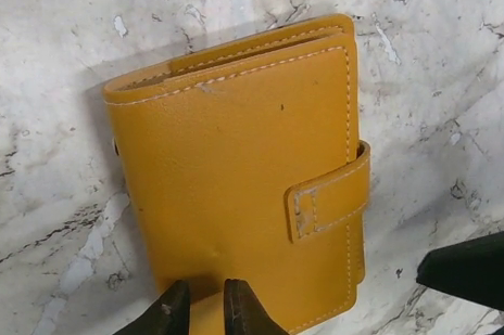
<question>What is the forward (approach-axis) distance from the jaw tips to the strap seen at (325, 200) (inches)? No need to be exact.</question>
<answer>Approx. 1 inch.</answer>
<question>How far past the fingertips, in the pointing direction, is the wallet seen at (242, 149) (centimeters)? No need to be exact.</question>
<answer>Around 2 centimeters forward.</answer>
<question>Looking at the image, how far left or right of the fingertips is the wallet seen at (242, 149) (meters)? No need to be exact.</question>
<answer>From here, 0.01 meters to the right.</answer>
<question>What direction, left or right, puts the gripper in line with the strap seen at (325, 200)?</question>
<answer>Right!</answer>
